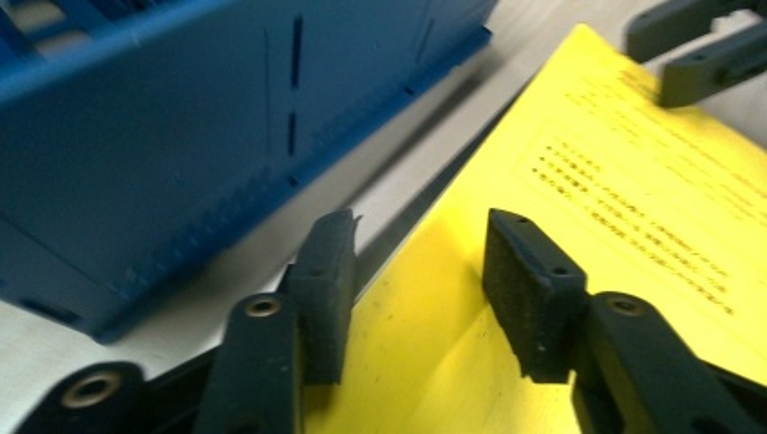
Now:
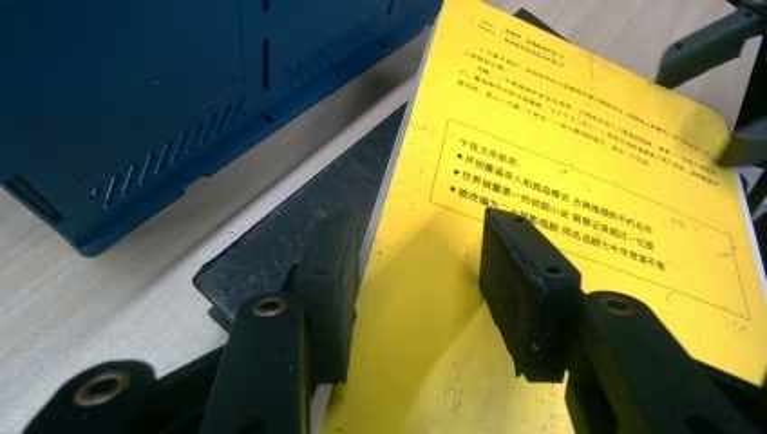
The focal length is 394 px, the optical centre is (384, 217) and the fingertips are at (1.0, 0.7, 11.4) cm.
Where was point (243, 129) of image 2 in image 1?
[266, 196]
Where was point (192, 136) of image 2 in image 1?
[214, 214]
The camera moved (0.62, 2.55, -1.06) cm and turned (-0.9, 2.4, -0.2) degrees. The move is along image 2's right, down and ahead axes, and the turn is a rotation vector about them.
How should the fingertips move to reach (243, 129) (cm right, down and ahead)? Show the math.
In image 1: (266, 196)
Lens distortion: small
Without the rotation = (266, 196) rotated by (0.9, -2.4, 0.2) degrees = (248, 189)
Parallax in y = 189 - 129 = 60 px
Pixels from centre = 189 - 217 = -28 px
Depth = (focal length · move down - pixels from centre · move ahead) / parallax = (394 · 2.55 - (-28) · (-1.06)) / 60 = (1004.7 - 29.68) / 60 = 975.02 / 60 = 16.3 cm
Right of the camera = (x - centre x) · depth / focal length = (243 - 384) · 16.3 / 394 = -5.8 cm
Down from the camera = (y - centre y) · depth / focal length = (129 - 217) · 16.3 / 394 = -3.6 cm
From the fingertips = (right, down, depth) - fingertips = (-5.8, -3.6, 16.3) - (1.0, 0.7, 11.4) = (-6.8, -4.3, 4.9) cm
Between the fingers? no
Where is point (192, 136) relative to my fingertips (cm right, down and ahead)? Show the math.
In image 1: (214, 214)
Lens distortion: small
Without the rotation = (214, 214) rotated by (0.9, -2.4, 0.2) degrees = (194, 207)
Parallax in y = 207 - 136 = 71 px
Pixels from centre = 207 - 217 = -10 px
Depth = (focal length · move down - pixels from centre · move ahead) / parallax = (394 · 2.55 - (-10) · (-1.06)) / 71 = (1004.7 - 10.6) / 71 = 994.1 / 71 = 14.0 cm
Right of the camera = (x - centre x) · depth / focal length = (192 - 384) · 14.0 / 394 = -6.8 cm
Down from the camera = (y - centre y) · depth / focal length = (136 - 217) · 14.0 / 394 = -2.9 cm
From the fingertips = (right, down, depth) - fingertips = (-6.8, -2.9, 14.0) - (1.0, 0.7, 11.4) = (-7.8, -3.6, 2.6) cm
Between the fingers? no
